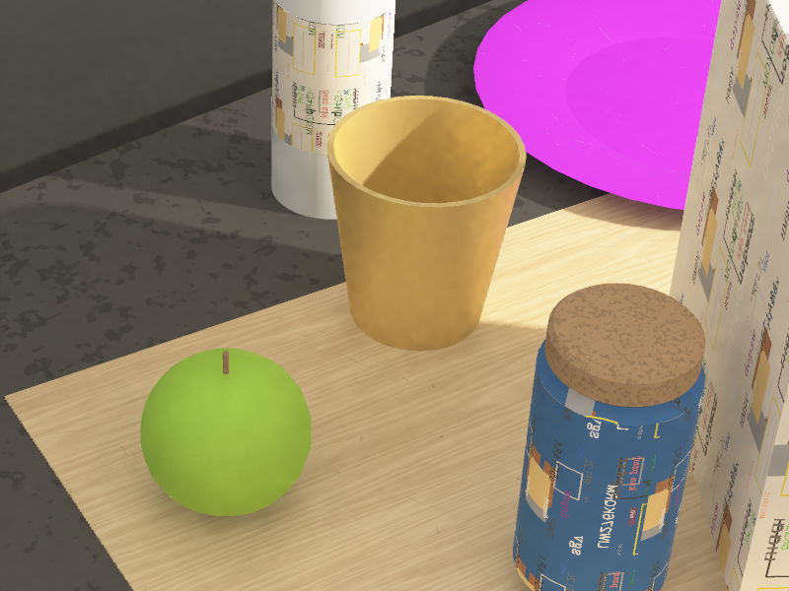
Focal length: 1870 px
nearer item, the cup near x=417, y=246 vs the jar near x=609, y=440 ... The jar.
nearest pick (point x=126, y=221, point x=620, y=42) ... Point x=126, y=221.
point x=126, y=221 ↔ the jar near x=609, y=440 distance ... 0.353 m.
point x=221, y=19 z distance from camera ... 1.147 m.
